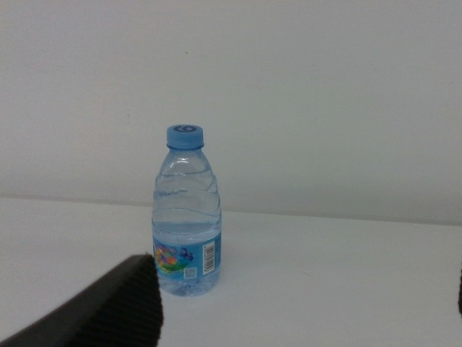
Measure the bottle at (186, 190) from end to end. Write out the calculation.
Real size: about 16.7 cm
Edge pixels: (186, 124), (186, 295)
Size in the image = 295 - 124 = 171 px
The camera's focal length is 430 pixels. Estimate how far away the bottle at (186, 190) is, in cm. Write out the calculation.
Distance from the camera = focal length * real size / size in the image = 430 * 16.7 / 171 = 42.0 cm
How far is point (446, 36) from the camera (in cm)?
59.1
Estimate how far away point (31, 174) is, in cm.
66.3
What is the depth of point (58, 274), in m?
0.44
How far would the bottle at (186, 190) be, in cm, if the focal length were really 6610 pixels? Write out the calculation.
Distance from the camera = focal length * real size / size in the image = 6610 * 16.7 / 171 = 645.5 cm
